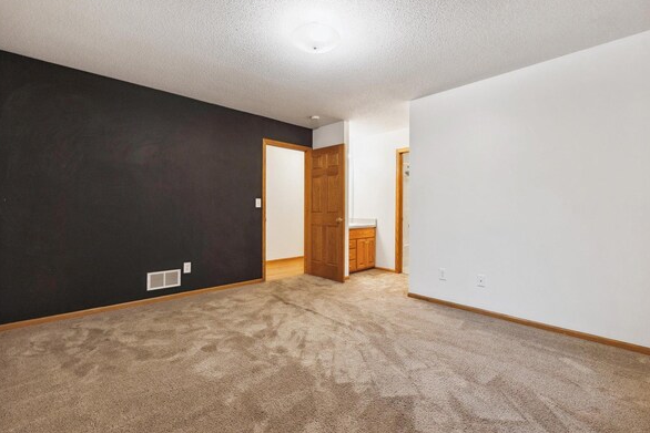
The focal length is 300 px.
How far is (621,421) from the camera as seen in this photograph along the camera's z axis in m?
1.60

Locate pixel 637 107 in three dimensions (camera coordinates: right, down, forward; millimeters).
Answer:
(2542, -885, 2398)

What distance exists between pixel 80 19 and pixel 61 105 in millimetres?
1202

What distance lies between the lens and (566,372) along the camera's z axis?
6.85 feet

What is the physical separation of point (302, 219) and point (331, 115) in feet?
10.4

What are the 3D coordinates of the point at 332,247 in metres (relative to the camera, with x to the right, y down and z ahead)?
(0.12, 0.51, 4.99)

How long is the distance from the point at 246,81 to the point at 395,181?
123 inches

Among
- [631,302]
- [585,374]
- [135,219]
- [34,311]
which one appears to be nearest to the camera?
[585,374]

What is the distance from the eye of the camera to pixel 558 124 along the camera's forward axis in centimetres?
278

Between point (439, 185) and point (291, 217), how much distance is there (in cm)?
401

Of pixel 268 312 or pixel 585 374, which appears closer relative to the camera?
pixel 585 374

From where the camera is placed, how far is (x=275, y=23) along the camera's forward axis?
2.31 meters

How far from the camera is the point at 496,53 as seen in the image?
8.93ft

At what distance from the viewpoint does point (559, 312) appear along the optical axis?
279 cm

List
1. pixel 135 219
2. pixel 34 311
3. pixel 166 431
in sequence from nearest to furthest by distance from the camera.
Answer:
pixel 166 431 → pixel 34 311 → pixel 135 219

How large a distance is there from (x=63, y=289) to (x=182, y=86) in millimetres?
2522

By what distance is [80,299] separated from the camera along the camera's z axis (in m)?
3.25

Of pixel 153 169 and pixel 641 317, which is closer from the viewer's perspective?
pixel 641 317

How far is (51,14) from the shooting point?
7.50 ft

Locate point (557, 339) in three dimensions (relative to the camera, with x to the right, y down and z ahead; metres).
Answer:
(2.04, 1.08, 2.64)

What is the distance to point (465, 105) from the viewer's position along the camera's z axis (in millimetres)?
3442

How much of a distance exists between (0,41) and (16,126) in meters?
0.72

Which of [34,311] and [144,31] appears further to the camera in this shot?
[34,311]
